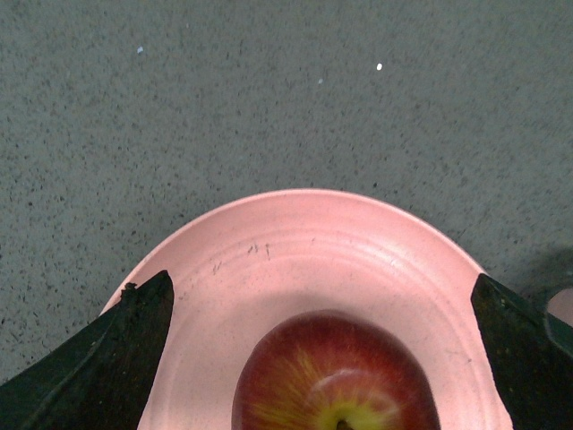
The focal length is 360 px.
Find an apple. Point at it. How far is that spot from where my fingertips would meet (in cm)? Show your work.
Where the fingertips would meet: pixel (322, 285), depth: about 10.2 cm
Apple: pixel (327, 371), depth: about 11.7 cm
Forward = object depth - fingertip depth = 11.7 - 10.2 = 1.5 cm
Right of the fingertips: about 0.3 cm
Down from the fingertips: about 3.1 cm
Straight-line distance = sqrt(forward^2 + right^2 + down^2) = sqrt(1.5^2 + 0.3^2 + 3.1^2) = 3.5 cm
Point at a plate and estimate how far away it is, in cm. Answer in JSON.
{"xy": [269, 257], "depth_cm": 20.1}
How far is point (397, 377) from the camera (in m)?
0.119
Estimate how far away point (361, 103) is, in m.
0.268
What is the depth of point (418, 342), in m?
0.194
